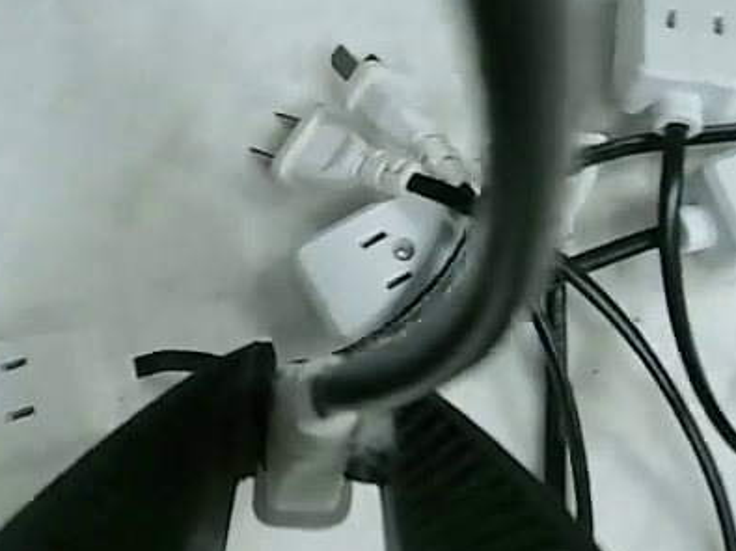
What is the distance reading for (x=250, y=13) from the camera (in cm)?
26.1

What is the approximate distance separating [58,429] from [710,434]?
161 mm

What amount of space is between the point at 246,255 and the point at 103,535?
0.143m

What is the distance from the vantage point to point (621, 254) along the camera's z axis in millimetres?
218

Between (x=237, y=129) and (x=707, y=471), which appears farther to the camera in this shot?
(x=237, y=129)

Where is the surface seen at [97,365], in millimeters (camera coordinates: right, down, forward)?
(-71, 24, 220)

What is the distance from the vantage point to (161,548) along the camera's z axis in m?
0.091

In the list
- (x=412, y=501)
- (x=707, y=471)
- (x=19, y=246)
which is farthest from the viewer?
(x=19, y=246)

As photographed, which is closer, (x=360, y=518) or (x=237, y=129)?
(x=360, y=518)

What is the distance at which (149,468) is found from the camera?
10.5cm

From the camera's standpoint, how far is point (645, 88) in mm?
232

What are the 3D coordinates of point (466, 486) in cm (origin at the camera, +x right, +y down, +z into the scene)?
(1.2, 2.5, 10.4)

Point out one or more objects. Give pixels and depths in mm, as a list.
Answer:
- outlet socket [379,261]: 206 mm
- white plug [297,475]: 119 mm

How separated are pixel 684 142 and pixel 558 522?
15.5cm

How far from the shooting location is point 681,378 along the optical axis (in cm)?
21.6

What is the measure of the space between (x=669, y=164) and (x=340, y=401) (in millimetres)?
141

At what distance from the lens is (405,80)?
24.2 cm

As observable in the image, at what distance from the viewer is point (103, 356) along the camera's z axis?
0.221 meters
